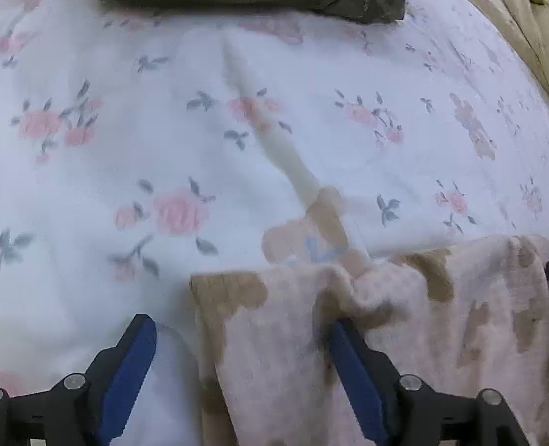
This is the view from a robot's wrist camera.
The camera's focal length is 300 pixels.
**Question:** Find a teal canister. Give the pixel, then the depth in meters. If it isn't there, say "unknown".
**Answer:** unknown

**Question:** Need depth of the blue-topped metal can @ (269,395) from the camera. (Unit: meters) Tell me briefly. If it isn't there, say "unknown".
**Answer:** unknown

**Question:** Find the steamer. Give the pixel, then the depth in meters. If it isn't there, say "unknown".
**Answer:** unknown

**Question:** Find a floral bedsheet and give the pixel. If it isn't there, say "unknown".
**Answer:** (82,184)

